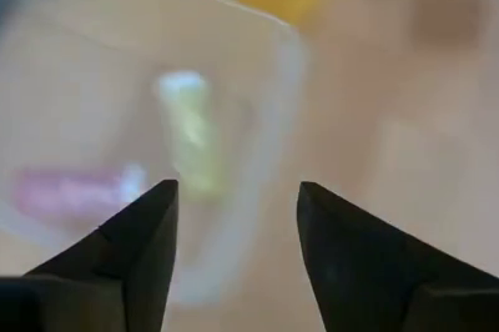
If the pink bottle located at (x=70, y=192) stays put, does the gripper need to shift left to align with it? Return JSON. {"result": true}
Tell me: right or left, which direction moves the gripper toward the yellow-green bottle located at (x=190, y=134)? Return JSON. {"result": "left"}
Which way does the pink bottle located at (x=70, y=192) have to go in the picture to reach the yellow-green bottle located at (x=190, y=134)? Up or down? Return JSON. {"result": "up"}
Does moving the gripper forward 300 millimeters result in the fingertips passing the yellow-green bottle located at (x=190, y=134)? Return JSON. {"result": true}
